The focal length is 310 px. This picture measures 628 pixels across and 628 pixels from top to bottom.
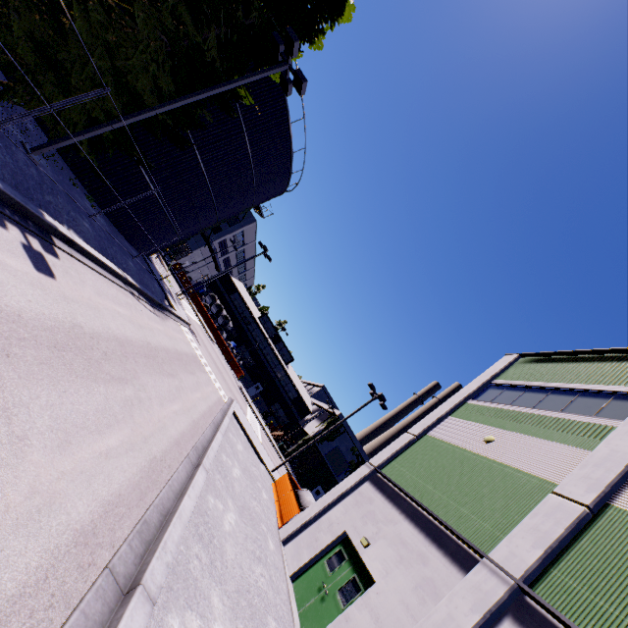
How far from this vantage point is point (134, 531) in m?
4.69

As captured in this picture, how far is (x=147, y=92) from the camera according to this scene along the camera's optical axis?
1219cm

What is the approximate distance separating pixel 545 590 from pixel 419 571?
3.06 metres

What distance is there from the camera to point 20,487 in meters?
3.39

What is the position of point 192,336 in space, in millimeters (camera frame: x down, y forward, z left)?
(1829, 26016, 10040)

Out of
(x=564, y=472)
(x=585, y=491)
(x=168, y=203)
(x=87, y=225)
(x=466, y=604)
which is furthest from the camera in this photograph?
(x=168, y=203)

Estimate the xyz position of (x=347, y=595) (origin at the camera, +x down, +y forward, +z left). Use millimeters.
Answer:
(8394, 9375, -1011)

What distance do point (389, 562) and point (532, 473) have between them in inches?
199

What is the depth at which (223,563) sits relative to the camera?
7.67 m

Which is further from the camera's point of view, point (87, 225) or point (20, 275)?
point (87, 225)

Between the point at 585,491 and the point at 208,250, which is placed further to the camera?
the point at 208,250

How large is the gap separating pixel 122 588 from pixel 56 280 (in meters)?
6.37

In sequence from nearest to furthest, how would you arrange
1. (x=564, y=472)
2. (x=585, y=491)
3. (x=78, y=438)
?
(x=78, y=438) < (x=585, y=491) < (x=564, y=472)

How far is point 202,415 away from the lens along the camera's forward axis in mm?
13391

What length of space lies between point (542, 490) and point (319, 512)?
8709mm

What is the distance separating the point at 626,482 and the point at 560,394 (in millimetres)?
5262

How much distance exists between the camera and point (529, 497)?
873cm

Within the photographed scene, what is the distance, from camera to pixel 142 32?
37.1 ft

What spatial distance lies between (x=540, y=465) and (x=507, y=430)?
2464 mm

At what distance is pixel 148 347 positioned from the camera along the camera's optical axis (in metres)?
11.3

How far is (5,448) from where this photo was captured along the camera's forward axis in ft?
11.4

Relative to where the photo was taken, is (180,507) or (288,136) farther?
(288,136)

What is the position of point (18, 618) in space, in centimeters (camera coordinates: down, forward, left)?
(261, 269, 253)
